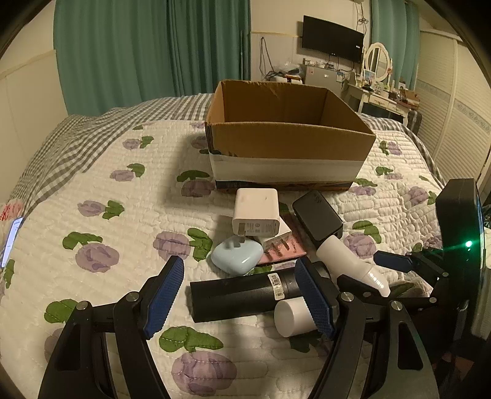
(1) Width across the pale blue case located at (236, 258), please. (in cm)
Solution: 4.5
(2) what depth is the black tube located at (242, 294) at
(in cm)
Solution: 16.1
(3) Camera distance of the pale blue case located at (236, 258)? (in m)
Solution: 0.188
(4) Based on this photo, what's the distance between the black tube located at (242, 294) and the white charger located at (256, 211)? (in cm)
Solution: 8.4
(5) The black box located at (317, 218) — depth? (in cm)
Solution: 21.4
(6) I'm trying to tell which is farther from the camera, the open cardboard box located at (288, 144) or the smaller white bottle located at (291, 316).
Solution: open cardboard box
